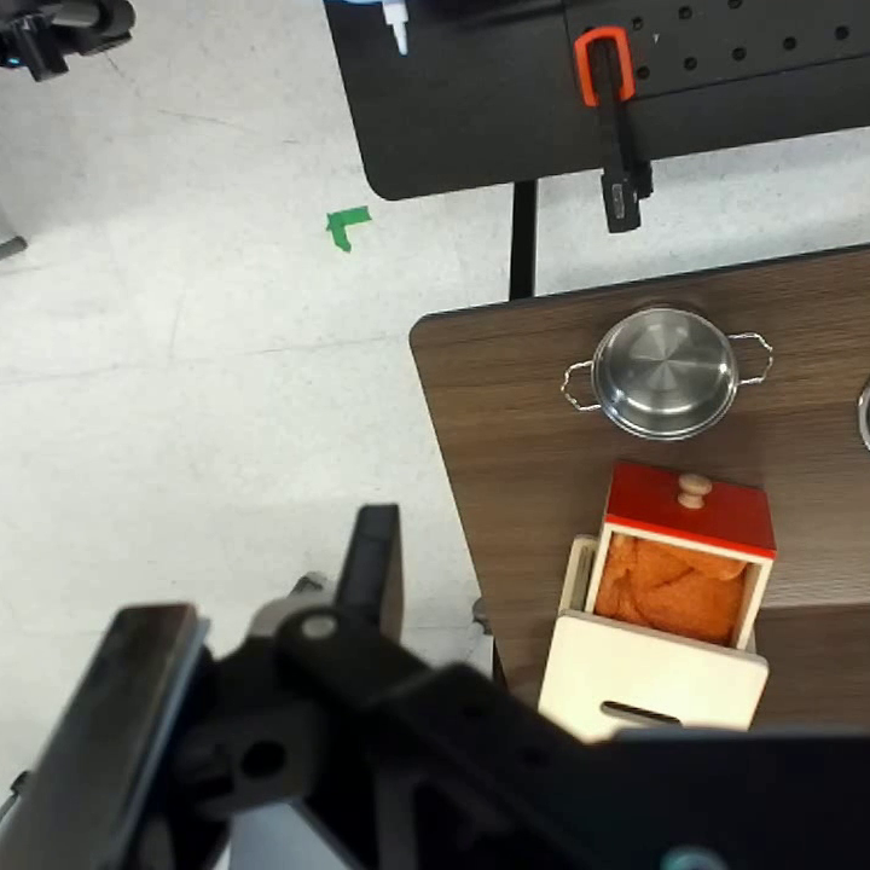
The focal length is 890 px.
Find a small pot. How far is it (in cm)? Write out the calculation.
Pixel: (665, 358)
Opposite edges: (646, 437), (687, 311)
Span in pixels = sqrt((687 - 646)^2 + (437 - 311)^2) = 133 px
True span ≈ 9.9 cm
Distance = focal length * true span / span in pixels = 890 * 9.9 / 133 = 66.2 cm
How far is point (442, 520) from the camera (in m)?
1.803
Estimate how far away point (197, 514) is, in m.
1.940
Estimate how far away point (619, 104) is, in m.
0.544
